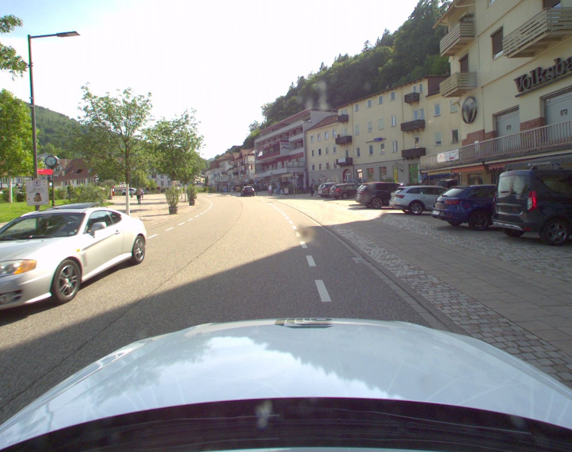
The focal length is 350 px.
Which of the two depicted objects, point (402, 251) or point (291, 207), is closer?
point (402, 251)

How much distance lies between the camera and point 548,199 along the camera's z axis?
7.78m

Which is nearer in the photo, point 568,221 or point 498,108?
point 568,221

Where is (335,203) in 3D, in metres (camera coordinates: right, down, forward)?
(4.20, -1.95, 29.33)

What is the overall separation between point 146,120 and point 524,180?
16282 mm

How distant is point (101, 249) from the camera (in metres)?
6.23

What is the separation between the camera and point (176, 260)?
791cm

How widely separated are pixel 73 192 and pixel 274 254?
26.4 ft

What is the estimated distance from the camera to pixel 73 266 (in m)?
5.39

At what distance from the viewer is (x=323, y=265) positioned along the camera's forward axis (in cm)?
701

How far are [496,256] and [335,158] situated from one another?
56.2 metres

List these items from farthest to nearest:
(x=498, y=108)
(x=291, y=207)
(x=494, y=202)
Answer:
(x=291, y=207) → (x=498, y=108) → (x=494, y=202)

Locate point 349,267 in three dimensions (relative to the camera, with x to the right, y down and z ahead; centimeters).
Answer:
(120, 76, 673)

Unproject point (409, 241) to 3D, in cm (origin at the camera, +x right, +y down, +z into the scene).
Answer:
(331, 40, 936)

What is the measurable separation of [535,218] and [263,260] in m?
6.31

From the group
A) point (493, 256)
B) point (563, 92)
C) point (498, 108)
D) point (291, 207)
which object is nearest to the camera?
point (493, 256)

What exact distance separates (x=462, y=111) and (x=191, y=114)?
842 inches

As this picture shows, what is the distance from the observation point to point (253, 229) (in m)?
13.3

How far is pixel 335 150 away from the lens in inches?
2439

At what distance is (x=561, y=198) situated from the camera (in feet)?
25.5

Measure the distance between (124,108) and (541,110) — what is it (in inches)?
791

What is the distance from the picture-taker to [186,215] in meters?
23.0

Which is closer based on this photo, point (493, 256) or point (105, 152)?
point (493, 256)
